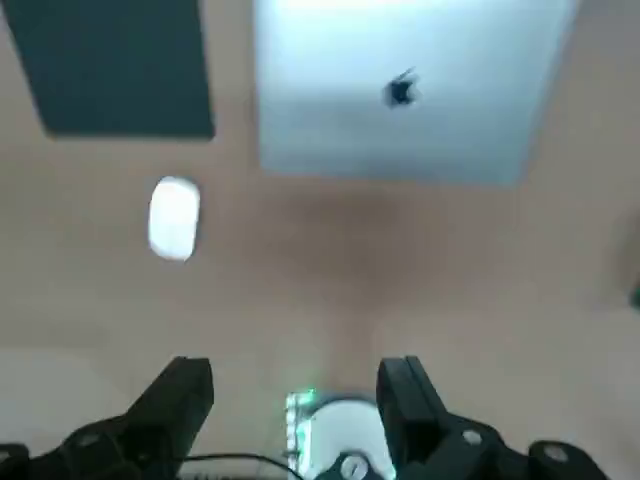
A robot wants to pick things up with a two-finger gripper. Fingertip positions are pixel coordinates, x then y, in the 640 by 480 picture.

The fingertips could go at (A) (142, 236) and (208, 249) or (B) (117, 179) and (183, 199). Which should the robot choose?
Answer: A

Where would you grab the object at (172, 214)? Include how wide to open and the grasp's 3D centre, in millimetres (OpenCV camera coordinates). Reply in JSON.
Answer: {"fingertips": [[146, 210], [207, 224]], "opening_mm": 80, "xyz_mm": [-190, -34, 501]}

